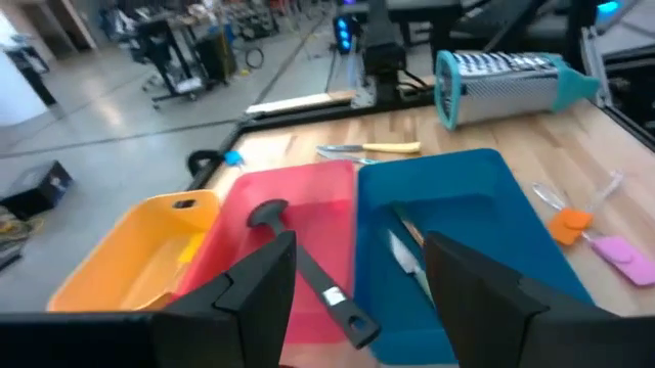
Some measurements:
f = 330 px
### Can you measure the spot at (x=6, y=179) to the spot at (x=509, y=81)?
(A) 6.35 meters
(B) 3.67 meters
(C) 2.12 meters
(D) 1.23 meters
B

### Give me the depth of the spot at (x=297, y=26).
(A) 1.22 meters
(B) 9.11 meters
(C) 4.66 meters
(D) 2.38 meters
C

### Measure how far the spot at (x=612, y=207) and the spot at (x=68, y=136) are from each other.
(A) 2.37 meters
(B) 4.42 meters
B

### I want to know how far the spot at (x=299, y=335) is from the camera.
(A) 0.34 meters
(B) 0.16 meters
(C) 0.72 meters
A

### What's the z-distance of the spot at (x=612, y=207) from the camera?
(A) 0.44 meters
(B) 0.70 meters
A

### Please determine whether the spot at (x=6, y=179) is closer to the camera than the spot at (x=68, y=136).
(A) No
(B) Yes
B

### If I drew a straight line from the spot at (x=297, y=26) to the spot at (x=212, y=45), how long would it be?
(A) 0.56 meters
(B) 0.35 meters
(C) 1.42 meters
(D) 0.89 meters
C

